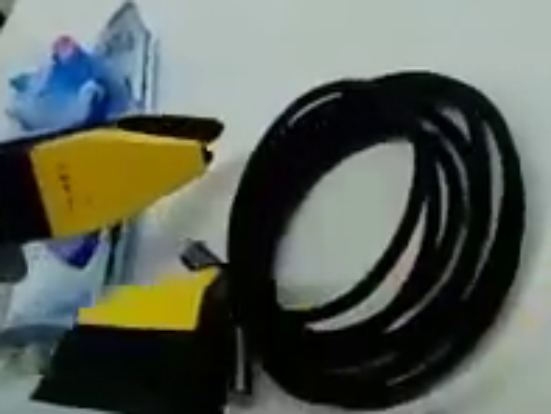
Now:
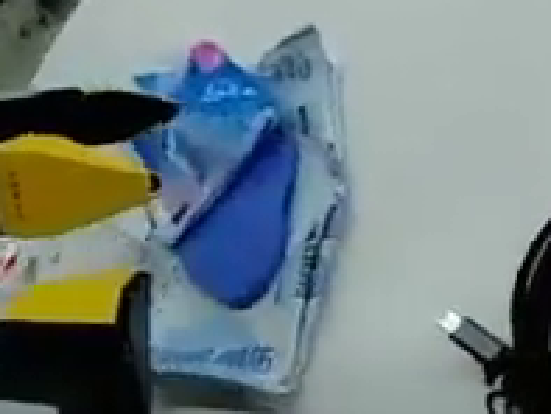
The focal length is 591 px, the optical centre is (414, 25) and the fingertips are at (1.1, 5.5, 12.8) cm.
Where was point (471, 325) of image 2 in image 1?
[197, 248]
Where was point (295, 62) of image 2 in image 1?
[121, 37]
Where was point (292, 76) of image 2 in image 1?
[120, 50]
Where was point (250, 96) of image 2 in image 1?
[89, 75]
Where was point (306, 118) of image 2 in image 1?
[129, 85]
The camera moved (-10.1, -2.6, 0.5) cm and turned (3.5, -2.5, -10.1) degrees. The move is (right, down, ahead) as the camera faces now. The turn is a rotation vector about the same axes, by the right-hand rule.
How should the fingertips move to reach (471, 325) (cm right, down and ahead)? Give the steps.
In image 1: (197, 248)
Lens distortion: too large to triangulate
Estimated depth ≈ 18.0 cm
Right of the camera ≈ 1.9 cm
Down from the camera ≈ 10.2 cm
Offset = (right, down, depth) - fingertips = (1.9, 10.2, 18.0) - (1.1, 5.5, 12.8) = (0.8, 4.7, 5.2) cm
Between the fingers? no
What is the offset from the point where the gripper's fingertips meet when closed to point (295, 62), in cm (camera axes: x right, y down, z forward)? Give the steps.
In image 1: (121, 37)
Lens distortion: too large to triangulate
Estimated depth ≈ 34.8 cm
Right of the camera ≈ -7.1 cm
Down from the camera ≈ 2.3 cm
Offset = (right, down, depth) - fingertips = (-7.1, 2.3, 34.8) - (1.1, 5.5, 12.8) = (-8.2, -3.2, 22.0) cm
Between the fingers? no
